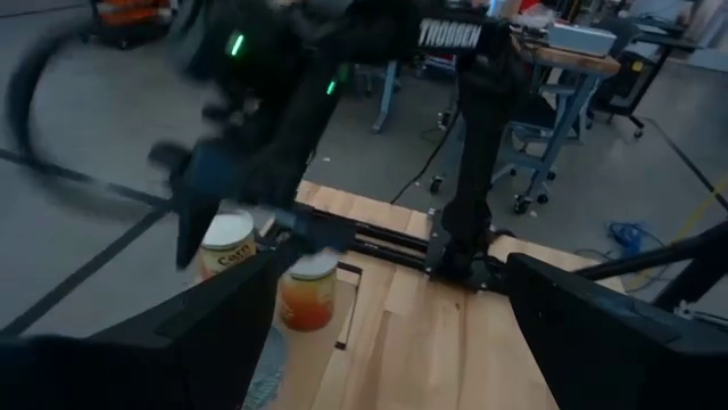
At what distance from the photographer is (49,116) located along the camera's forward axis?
2.605 meters

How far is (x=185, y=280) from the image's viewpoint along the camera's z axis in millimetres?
1674

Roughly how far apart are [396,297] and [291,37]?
51.5 centimetres

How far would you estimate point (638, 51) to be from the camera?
3988 mm

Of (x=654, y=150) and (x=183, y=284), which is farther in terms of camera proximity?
(x=654, y=150)

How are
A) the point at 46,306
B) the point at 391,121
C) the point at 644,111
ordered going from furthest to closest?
the point at 644,111
the point at 391,121
the point at 46,306

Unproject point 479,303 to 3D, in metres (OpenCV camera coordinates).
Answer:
(0.214, 0.178, 0.694)

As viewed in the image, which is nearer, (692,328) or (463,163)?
(692,328)

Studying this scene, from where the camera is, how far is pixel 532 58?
74.98 inches

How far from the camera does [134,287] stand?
1.624 metres

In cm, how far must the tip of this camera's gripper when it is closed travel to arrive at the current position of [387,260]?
64.7

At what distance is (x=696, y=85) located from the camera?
17.505 feet

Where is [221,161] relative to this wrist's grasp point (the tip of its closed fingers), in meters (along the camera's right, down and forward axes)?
(-0.103, -0.049, 0.125)

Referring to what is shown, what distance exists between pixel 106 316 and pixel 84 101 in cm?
216.7

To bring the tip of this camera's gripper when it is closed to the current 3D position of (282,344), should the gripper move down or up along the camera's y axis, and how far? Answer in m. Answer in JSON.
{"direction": "down", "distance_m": 0.112}

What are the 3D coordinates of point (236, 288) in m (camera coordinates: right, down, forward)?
(-0.027, 0.017, 0.077)

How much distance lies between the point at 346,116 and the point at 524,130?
5.086 ft

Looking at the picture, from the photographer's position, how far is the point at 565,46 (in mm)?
1874

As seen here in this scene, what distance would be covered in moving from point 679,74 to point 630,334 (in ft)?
24.318

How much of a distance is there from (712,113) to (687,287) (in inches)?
241.49

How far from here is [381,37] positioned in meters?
0.274

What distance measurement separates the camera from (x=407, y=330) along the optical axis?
2.049 ft

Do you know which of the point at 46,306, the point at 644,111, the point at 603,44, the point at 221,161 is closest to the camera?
the point at 221,161

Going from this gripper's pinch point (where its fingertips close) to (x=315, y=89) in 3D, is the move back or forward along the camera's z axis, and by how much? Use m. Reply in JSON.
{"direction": "forward", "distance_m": 0.171}

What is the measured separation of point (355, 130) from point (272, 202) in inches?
115.39

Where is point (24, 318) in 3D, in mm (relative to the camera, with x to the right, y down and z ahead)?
(-1351, 432, 1442)

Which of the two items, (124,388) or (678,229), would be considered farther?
(678,229)
